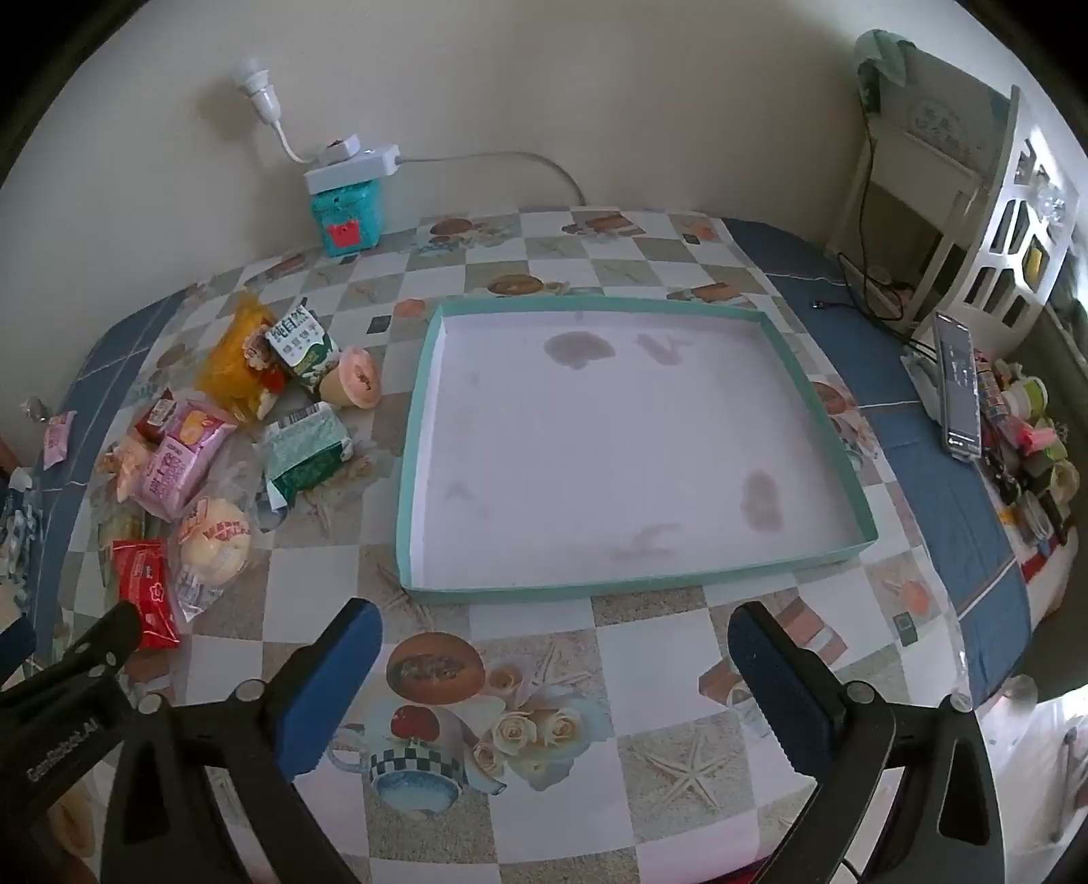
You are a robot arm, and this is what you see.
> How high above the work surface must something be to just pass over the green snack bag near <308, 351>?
It reaches 2.3 inches.
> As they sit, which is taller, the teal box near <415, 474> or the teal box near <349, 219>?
The teal box near <349, 219> is taller.
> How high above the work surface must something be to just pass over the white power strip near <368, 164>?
Its top is 4.8 inches up.
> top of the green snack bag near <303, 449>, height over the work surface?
Its top is 1.1 inches up.
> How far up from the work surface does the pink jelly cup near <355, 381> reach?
Its top is 1.5 inches up.
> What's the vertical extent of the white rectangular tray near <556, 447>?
It's 0.7 inches tall.
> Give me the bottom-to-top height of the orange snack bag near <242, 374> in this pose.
It's 2.5 inches tall.
